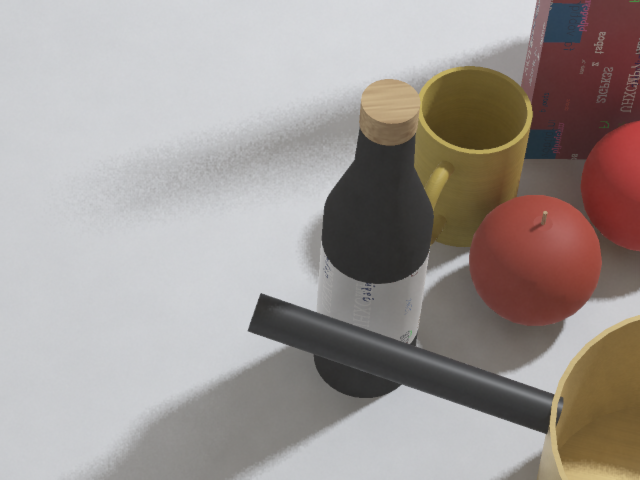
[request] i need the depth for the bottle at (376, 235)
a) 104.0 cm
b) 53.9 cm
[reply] a
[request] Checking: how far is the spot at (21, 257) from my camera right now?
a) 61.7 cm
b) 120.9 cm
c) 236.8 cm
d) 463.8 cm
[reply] b
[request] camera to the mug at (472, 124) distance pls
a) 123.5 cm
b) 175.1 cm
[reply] a
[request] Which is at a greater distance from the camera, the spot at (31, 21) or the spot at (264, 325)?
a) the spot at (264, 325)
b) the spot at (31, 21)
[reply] b
